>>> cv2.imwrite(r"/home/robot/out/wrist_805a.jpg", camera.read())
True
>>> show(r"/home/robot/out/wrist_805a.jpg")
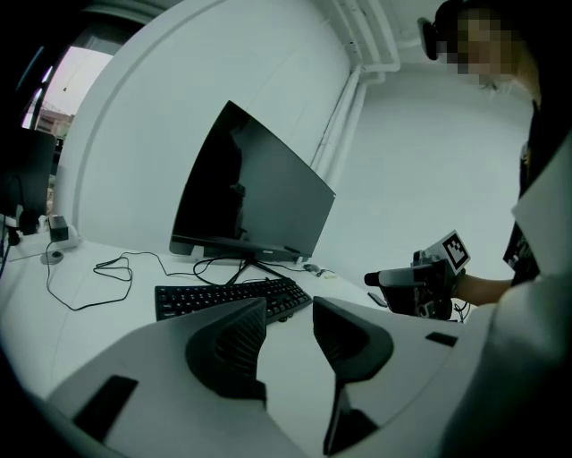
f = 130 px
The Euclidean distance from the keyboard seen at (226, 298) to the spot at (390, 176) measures 48 inches.
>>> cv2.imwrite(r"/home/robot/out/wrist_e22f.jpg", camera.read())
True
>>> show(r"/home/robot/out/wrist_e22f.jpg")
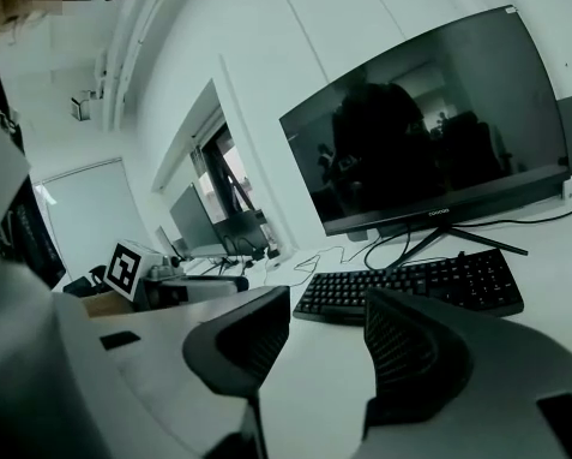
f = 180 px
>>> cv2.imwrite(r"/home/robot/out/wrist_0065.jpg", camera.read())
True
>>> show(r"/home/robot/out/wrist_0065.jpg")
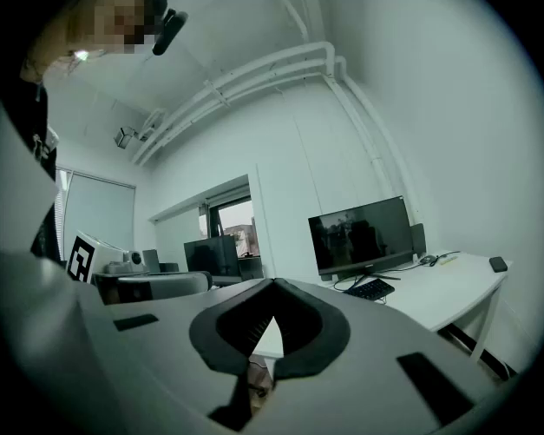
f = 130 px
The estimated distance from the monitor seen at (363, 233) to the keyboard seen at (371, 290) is 13 inches.
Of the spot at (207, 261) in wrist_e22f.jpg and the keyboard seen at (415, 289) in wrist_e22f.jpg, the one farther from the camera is the spot at (207, 261) in wrist_e22f.jpg.
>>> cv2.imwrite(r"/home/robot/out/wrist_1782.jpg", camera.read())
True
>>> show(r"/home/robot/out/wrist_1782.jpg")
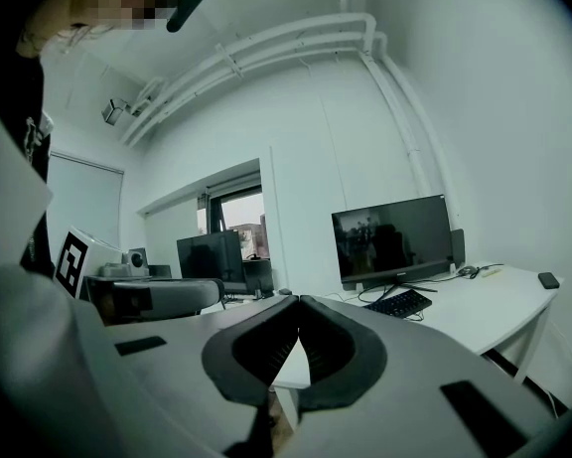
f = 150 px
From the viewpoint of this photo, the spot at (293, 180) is 41 inches away.
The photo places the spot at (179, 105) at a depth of 51 inches.
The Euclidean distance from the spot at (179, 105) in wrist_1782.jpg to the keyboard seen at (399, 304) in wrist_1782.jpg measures 104 inches.
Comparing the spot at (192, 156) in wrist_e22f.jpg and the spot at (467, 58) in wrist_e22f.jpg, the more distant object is the spot at (192, 156) in wrist_e22f.jpg.
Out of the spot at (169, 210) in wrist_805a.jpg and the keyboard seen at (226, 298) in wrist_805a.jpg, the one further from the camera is the spot at (169, 210) in wrist_805a.jpg.
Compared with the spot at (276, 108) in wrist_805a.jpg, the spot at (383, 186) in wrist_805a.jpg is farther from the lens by 13 inches.
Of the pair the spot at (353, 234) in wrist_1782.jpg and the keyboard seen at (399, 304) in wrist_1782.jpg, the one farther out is the spot at (353, 234) in wrist_1782.jpg.
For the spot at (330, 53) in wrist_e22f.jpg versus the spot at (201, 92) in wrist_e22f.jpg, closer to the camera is the spot at (330, 53) in wrist_e22f.jpg.
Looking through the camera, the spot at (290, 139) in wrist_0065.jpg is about 45 inches away.
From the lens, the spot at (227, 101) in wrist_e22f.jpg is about 32 inches away.
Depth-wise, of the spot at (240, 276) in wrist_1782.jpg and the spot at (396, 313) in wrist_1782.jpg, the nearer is the spot at (396, 313) in wrist_1782.jpg.
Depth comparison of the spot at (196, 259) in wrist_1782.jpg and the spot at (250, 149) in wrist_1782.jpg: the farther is the spot at (250, 149) in wrist_1782.jpg.
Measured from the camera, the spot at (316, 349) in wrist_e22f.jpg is 13 inches away.
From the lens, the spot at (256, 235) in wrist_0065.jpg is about 58 inches away.
